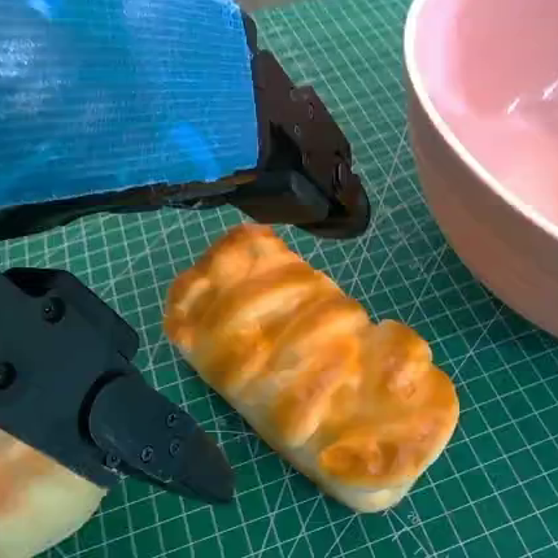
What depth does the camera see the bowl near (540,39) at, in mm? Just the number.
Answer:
239
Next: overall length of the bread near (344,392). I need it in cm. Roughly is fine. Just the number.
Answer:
11
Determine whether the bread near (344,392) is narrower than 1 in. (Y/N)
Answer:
N.
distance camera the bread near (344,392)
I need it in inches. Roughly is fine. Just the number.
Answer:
6
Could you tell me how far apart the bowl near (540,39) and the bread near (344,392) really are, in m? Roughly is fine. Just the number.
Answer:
0.20
